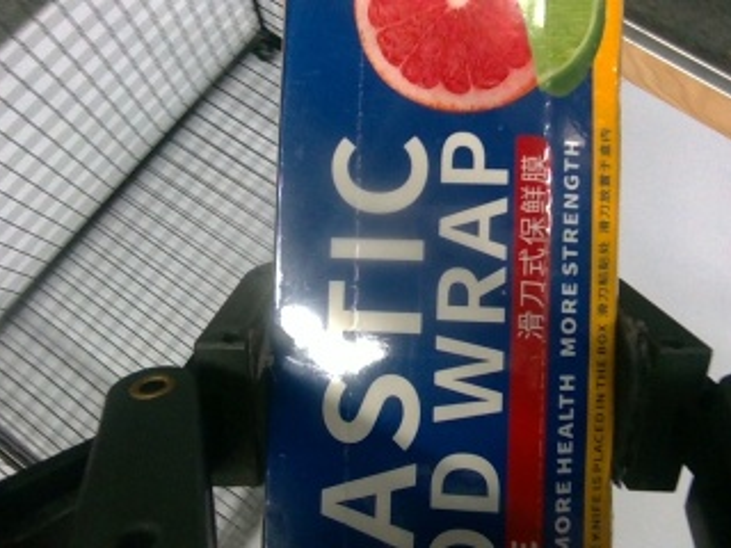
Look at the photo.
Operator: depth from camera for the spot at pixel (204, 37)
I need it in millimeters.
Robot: 331 millimeters
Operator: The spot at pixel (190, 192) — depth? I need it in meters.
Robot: 0.335 meters
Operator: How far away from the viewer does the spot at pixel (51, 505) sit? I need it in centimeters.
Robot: 6.3 centimeters
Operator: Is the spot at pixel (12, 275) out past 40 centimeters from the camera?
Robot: no
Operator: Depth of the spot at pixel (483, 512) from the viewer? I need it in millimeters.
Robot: 66 millimeters
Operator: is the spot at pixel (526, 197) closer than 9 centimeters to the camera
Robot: yes
